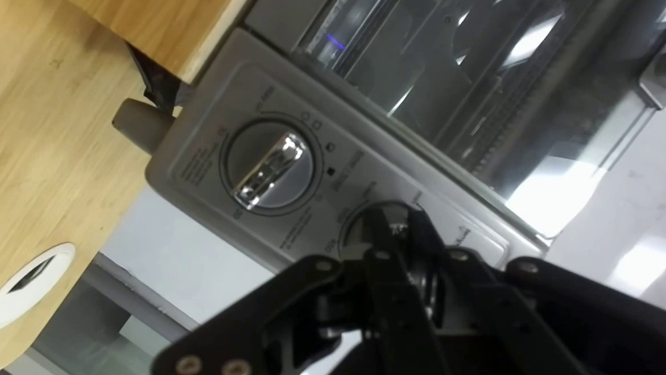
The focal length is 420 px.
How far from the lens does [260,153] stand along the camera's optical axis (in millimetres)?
161

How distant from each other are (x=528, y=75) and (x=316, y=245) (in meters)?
0.116

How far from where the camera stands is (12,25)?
0.584 feet

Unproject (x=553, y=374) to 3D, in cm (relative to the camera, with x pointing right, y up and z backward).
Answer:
(3.9, -3.3, -7.4)

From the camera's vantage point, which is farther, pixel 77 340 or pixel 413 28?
pixel 77 340

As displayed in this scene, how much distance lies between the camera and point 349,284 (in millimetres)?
122

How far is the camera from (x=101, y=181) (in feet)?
1.113

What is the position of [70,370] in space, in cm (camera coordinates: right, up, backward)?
(-155.8, -108.6, -245.1)

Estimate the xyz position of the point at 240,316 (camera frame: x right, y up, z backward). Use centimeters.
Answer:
(-2.2, -3.0, -9.8)

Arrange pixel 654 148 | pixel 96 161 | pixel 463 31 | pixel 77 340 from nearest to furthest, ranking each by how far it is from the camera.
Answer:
1. pixel 463 31
2. pixel 96 161
3. pixel 654 148
4. pixel 77 340

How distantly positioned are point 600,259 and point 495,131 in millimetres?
645

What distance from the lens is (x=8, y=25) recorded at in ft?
0.577

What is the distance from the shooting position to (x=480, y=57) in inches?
7.05

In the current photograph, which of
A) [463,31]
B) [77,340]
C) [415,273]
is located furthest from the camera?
[77,340]

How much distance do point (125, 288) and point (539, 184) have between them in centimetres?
67.3

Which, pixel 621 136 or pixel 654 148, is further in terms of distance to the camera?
pixel 654 148

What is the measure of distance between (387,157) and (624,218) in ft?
2.226

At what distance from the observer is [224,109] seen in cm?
15.8

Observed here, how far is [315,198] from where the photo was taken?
0.545 feet

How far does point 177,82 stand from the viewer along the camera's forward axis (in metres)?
0.168

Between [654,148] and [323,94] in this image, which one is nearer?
[323,94]

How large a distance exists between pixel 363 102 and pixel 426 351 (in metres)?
0.105

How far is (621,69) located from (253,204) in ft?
0.550
